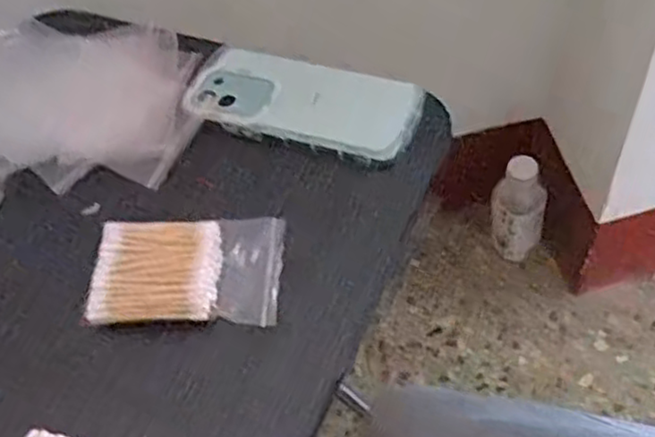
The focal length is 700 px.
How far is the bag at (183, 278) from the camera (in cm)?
42.8
